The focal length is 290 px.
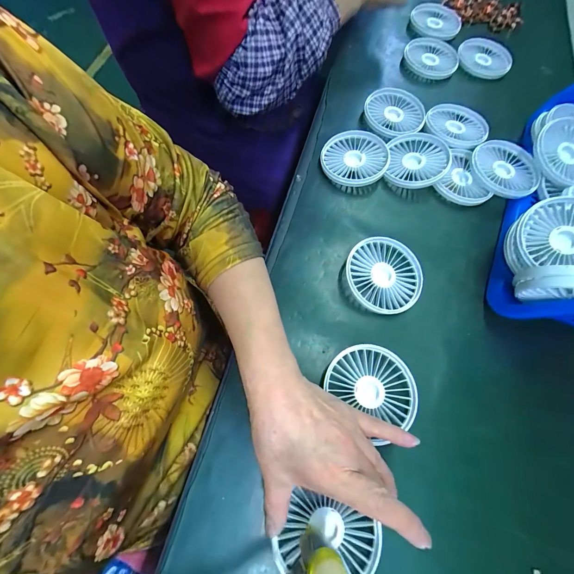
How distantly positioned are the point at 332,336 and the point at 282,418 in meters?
0.12

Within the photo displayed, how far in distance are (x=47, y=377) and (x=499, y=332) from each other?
1.333 ft

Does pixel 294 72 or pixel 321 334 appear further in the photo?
pixel 294 72

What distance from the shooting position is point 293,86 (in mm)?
427

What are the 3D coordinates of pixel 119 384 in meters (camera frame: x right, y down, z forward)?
(-0.104, 0.061, 0.179)

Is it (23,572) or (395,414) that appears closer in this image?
(23,572)

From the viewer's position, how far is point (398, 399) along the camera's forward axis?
0.926 ft

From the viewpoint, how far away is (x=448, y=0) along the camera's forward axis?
1.909 ft

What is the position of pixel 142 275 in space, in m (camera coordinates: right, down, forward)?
(-0.094, -0.008, 0.189)

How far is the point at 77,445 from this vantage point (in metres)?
0.16

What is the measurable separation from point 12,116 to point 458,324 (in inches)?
15.53

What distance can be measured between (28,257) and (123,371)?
77 millimetres

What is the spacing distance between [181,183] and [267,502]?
0.872ft

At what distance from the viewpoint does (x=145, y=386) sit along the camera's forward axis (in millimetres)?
190

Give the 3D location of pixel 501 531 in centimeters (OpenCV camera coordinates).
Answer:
(19.2, 21.9, 25.8)

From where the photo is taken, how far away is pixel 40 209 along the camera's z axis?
14.1cm

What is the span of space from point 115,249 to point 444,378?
0.33m

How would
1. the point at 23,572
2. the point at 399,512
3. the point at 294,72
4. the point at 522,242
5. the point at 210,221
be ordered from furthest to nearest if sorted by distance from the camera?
the point at 294,72, the point at 522,242, the point at 210,221, the point at 399,512, the point at 23,572

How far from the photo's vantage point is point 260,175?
640 millimetres

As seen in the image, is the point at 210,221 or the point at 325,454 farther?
the point at 210,221

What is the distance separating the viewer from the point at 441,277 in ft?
1.12

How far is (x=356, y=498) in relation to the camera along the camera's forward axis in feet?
0.65

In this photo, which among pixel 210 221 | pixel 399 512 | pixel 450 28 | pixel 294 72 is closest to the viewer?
pixel 399 512
